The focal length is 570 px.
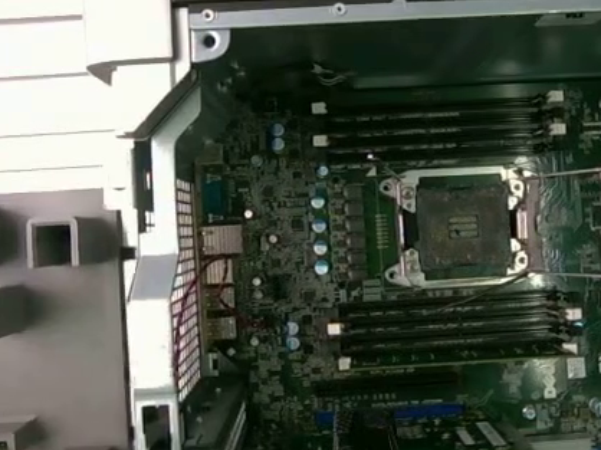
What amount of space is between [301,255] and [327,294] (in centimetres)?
3.0

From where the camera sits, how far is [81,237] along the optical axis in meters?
0.348

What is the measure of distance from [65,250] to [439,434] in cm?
25.5

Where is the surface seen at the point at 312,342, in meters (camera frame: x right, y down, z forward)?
(0.008, 0.074, 0.362)

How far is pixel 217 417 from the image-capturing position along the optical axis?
293 millimetres

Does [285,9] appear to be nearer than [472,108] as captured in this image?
Yes

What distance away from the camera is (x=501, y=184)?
1.169ft

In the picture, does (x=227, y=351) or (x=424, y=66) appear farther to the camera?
(x=227, y=351)

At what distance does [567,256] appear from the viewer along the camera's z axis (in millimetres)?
359

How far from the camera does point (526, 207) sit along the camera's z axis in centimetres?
35.3

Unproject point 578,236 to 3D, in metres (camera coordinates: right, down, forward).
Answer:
(0.180, 0.007, 0.359)

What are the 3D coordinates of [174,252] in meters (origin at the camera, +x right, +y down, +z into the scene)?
(-0.049, 0.011, 0.228)

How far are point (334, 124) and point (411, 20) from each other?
14.3 centimetres

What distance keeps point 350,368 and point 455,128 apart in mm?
166

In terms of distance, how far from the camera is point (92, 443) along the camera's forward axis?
0.380 meters

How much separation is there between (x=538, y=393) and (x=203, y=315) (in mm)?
217

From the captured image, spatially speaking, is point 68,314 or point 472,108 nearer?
point 472,108

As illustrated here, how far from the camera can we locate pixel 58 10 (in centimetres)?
38.7

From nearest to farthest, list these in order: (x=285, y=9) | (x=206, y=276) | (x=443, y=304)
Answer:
(x=285, y=9)
(x=206, y=276)
(x=443, y=304)

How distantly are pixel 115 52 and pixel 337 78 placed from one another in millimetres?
156

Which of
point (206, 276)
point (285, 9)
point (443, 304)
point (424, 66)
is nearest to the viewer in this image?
point (285, 9)

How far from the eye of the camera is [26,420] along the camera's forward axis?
0.376 meters

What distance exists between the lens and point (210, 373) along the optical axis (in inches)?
13.38
